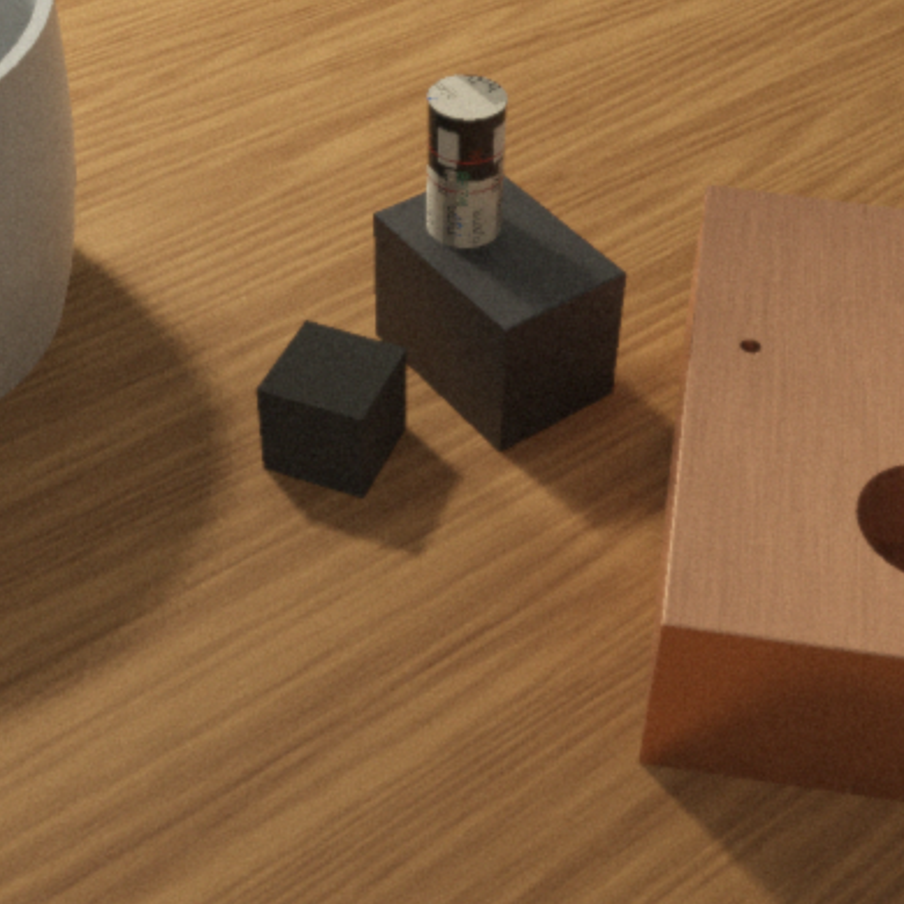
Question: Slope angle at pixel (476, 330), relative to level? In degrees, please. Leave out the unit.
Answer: 90

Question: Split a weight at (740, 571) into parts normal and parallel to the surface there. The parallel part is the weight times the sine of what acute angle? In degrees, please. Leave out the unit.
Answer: 0

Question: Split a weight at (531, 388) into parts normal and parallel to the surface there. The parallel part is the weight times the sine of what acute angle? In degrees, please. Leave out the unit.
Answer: 90

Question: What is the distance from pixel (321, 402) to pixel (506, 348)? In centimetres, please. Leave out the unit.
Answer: 5.5

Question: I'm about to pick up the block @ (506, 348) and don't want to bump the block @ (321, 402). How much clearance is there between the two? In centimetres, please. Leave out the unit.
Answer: 1.6

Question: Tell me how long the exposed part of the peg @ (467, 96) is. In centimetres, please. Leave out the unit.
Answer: 4.6

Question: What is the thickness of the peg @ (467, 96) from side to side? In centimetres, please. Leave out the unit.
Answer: 2.3

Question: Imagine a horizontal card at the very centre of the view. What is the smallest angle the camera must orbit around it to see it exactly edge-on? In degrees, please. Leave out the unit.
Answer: 46

